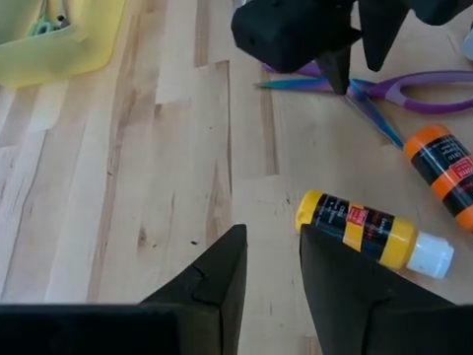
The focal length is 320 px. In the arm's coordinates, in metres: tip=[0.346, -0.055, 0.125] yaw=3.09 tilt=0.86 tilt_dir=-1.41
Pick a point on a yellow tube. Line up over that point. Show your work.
Yellow tube: pixel (376, 233)
Where the gripper would land: (306, 294)
Gap right in the picture ≈ 0.050 m
Gap up in the picture ≈ 0.031 m
Picture right, in the arm's axes = (cos(yaw), sin(yaw)) = (cos(3.09), sin(3.09)) = (-0.999, 0.052)
Picture up, in the arm's axes = (-sin(yaw), cos(yaw)) = (-0.052, -0.999)
Move = gap right × picture right + gap up × picture up = 0.050 × (-0.999, 0.052) + 0.031 × (-0.052, -0.999) = (-0.052, -0.028) m
Target = tip + move = (0.346, -0.055) + (-0.052, -0.028) = (0.294, -0.083) m
Length of the move = √((-0.052)² + (-0.028)²) = 0.059 m
Already lined up (within 0.02 m)? 0.059 ≥ 0.02, so no
